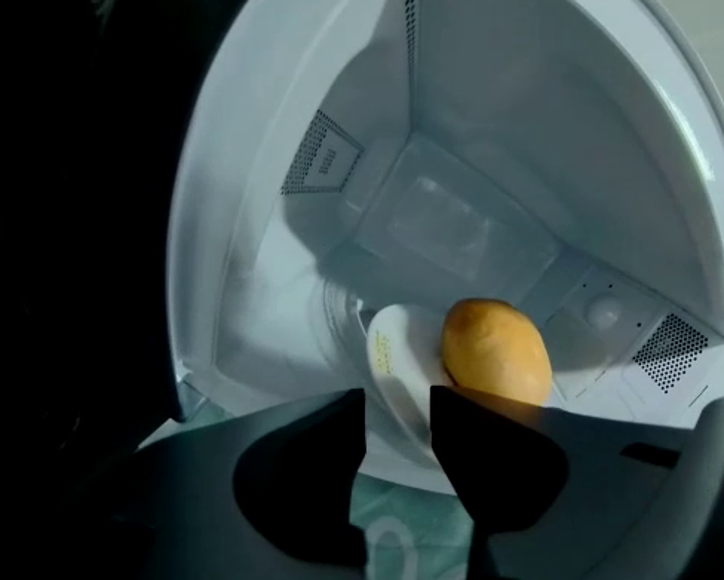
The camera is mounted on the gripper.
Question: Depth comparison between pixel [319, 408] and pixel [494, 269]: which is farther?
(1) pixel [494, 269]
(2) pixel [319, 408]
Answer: 1

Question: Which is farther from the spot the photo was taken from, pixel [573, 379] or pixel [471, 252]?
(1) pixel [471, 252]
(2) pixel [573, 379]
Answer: 1

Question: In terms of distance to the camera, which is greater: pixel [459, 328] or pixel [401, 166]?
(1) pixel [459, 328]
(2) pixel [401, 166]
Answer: 2

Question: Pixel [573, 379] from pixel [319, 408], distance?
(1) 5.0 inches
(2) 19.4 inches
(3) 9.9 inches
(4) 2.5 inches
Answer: 3

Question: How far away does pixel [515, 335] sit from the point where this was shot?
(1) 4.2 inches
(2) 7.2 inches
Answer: 1

